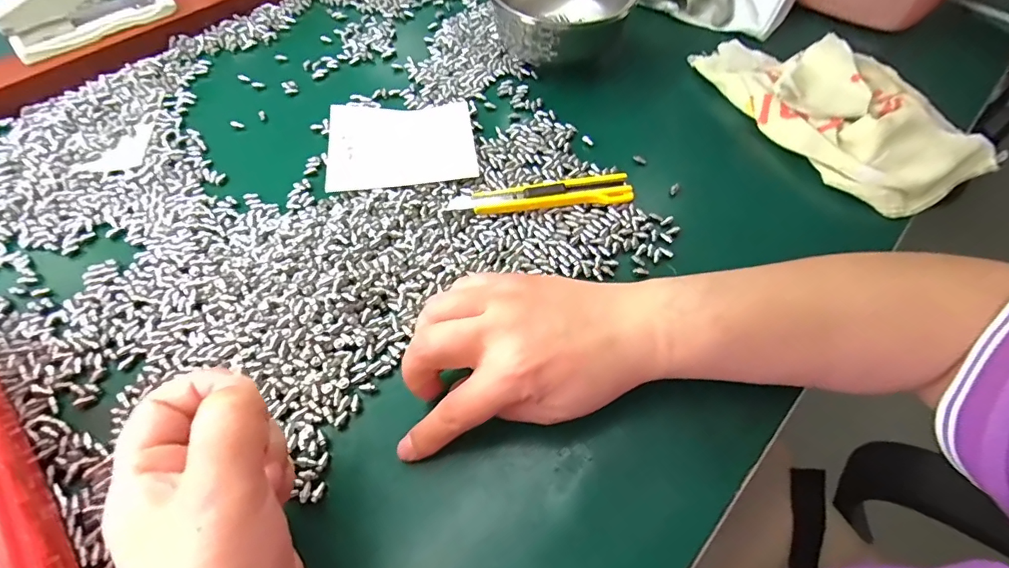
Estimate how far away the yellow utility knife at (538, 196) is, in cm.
33.9
